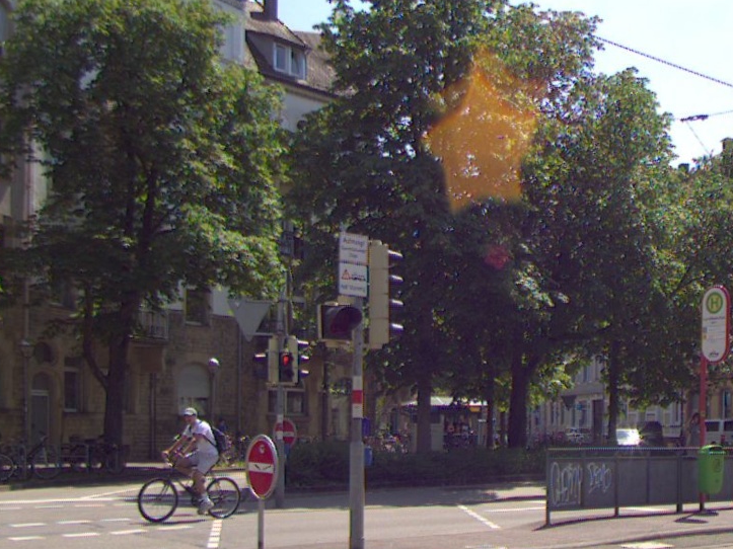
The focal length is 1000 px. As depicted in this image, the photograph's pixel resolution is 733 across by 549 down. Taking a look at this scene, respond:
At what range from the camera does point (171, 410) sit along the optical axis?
3926 centimetres

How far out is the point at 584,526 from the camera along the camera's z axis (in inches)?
490

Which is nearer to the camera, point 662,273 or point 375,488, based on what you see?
point 375,488

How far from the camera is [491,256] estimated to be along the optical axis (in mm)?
23817

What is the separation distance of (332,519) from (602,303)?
56.2ft

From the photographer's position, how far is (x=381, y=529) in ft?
42.3

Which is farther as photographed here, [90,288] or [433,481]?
[90,288]

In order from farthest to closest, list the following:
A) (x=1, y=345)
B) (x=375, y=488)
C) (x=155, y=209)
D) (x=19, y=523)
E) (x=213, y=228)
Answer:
1. (x=155, y=209)
2. (x=1, y=345)
3. (x=213, y=228)
4. (x=375, y=488)
5. (x=19, y=523)

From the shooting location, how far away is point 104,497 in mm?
18578

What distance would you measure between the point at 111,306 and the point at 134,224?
2.96 metres

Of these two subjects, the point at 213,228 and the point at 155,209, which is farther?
the point at 155,209

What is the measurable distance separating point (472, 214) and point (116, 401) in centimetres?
1424

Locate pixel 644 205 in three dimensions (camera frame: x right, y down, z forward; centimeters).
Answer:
(763, -182, 2722)

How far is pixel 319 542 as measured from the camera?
37.2ft

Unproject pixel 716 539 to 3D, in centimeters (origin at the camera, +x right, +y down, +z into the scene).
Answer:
(427, 308, 1158)

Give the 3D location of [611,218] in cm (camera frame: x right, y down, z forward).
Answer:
(679, -150, 2740)

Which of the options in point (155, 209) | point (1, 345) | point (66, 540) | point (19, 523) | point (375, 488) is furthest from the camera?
point (155, 209)

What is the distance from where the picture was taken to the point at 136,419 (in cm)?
3800

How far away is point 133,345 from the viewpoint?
125ft

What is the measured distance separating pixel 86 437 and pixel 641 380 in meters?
20.2

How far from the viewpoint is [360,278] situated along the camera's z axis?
11279 mm

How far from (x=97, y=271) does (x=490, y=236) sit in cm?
1437

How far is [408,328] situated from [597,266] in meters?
5.42
